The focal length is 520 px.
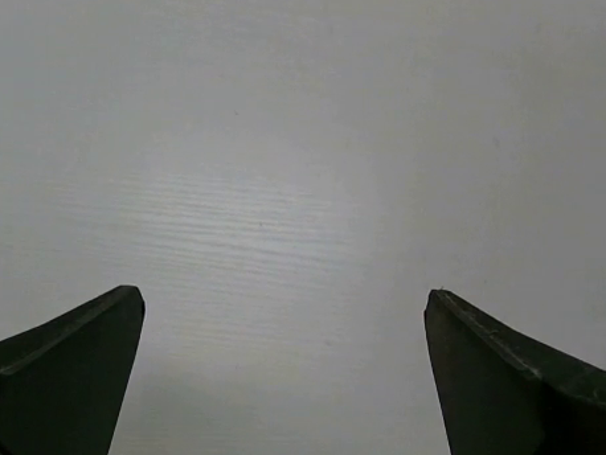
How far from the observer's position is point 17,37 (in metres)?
0.36

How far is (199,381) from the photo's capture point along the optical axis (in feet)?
1.08

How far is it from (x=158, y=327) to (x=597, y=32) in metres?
0.48

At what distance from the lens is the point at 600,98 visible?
478 millimetres

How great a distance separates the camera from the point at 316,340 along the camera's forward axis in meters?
0.35

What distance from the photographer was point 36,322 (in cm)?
31.7

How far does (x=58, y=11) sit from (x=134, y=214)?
0.534 ft

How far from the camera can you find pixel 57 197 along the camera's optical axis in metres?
0.34

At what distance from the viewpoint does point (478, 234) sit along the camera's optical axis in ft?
1.34

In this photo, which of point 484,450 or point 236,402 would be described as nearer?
point 484,450

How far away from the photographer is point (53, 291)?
1.062 feet

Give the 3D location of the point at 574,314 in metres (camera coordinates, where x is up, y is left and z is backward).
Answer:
(-0.069, -0.216, -0.409)

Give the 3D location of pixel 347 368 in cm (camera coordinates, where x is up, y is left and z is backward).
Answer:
(-9.7, -3.0, -35.4)

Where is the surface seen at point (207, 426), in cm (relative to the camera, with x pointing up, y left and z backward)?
(-12.6, 6.1, -32.3)

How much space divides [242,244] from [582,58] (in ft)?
1.21

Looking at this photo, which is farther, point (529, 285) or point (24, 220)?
point (529, 285)

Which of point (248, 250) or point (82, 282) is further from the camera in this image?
point (248, 250)

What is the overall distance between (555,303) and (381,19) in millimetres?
273

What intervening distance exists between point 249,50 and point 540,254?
0.922ft

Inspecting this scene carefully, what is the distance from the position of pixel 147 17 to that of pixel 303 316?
25.0 centimetres

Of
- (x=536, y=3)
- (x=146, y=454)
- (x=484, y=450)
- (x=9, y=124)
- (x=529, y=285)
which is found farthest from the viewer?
(x=536, y=3)

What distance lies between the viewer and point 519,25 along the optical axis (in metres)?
0.48

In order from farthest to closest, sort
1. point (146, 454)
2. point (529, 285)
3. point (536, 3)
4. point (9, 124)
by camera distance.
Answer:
point (536, 3)
point (529, 285)
point (9, 124)
point (146, 454)
